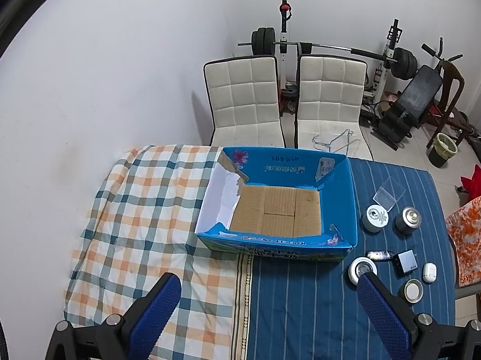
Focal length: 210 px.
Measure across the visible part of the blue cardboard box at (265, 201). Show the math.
Physical size ≈ 34.3 cm
Edges: (204, 196), (355, 209)
Size in pixels = √((355 - 204)² + (209 - 196)²) = 152 px
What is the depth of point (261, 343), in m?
0.408
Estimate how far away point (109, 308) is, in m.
0.434
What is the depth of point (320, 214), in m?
0.550
